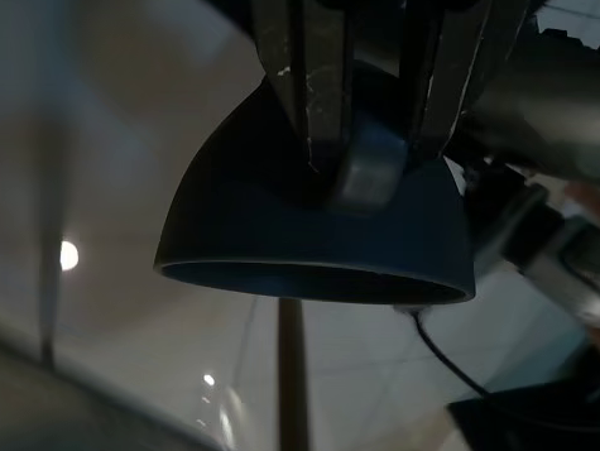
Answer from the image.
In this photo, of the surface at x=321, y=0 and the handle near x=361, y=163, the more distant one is the handle near x=361, y=163.
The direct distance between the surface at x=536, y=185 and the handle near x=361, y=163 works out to 30 cm.
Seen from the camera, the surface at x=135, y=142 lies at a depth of 87 cm.
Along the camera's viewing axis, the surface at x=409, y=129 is 9 cm out.
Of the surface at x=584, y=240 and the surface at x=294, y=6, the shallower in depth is the surface at x=294, y=6.
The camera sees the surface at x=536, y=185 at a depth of 35 cm.
